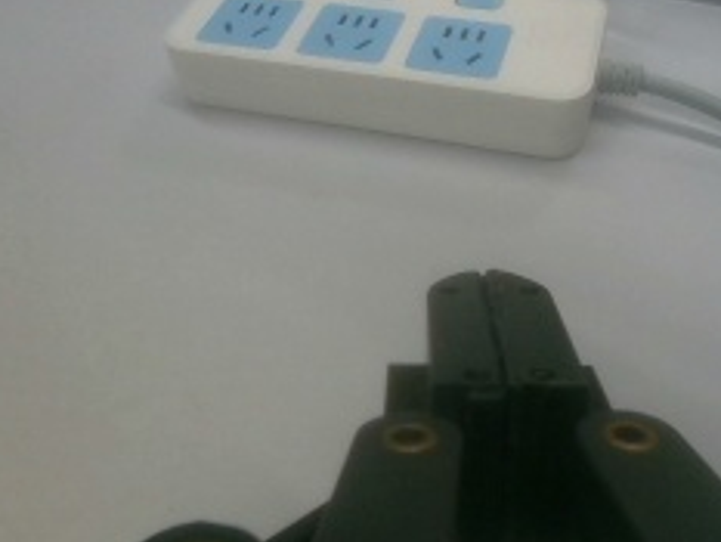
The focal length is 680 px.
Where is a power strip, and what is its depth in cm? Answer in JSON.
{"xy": [406, 54], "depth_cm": 24.8}
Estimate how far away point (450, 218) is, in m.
0.239
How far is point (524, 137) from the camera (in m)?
0.247
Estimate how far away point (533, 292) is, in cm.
11.4
